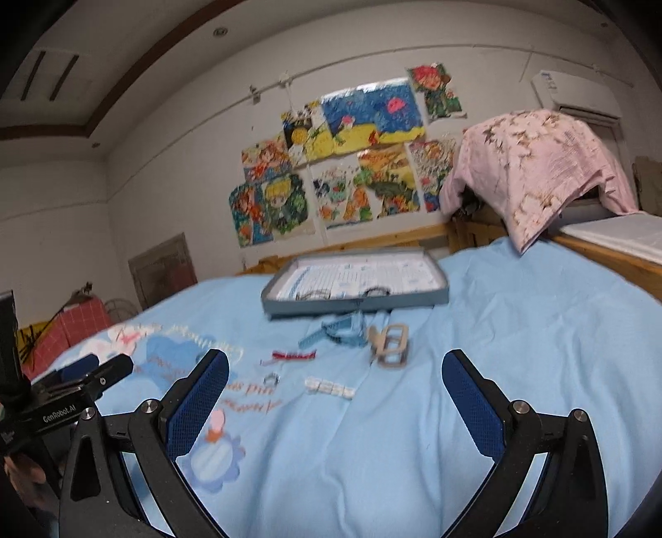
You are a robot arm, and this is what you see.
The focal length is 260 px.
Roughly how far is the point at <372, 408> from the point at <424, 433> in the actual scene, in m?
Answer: approximately 0.061 metres
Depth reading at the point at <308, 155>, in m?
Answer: approximately 1.277 metres
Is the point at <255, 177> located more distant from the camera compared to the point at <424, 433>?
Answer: yes
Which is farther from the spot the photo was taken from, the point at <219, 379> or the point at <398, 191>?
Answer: the point at <398, 191>
